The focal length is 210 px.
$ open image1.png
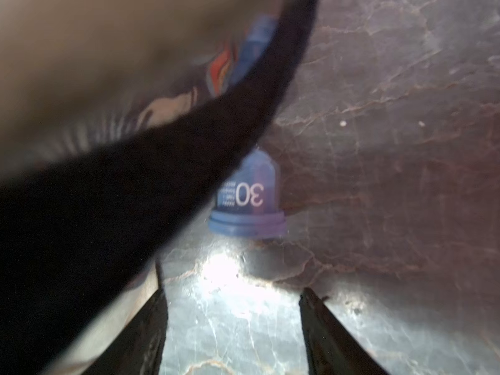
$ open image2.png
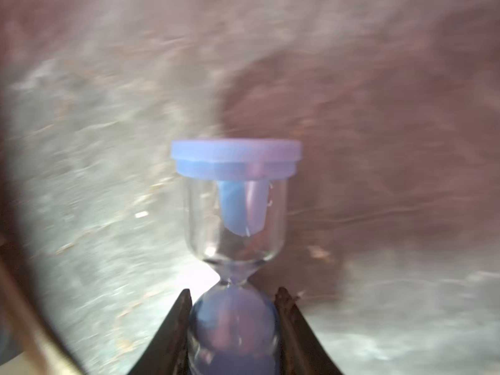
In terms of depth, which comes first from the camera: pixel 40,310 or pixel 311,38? Pixel 311,38.
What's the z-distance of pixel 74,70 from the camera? 10.7 centimetres.
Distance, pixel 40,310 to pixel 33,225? 6.1 centimetres.
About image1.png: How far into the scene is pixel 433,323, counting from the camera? 12.5 centimetres.
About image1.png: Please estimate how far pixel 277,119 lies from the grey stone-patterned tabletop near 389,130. 6.3 centimetres.
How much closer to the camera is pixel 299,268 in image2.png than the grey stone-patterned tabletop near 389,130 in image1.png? 2.1 centimetres.
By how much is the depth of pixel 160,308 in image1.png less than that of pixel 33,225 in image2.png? 4.3 centimetres.
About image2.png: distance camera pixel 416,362 10.3 centimetres.
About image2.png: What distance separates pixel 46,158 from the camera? 11.9 centimetres.
